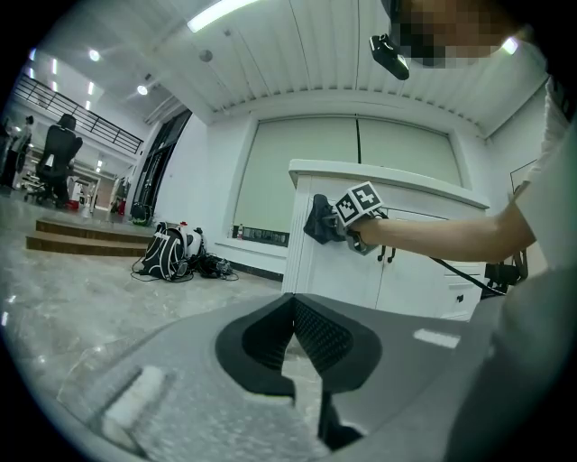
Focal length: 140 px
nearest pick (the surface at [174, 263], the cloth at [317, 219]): The cloth at [317, 219].
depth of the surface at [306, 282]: 433 mm.
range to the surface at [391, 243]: 251 mm.
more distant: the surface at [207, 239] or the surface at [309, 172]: The surface at [207, 239].
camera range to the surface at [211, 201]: 1843 mm.
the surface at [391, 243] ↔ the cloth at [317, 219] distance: 223 mm.
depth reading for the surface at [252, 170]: 1923 mm.
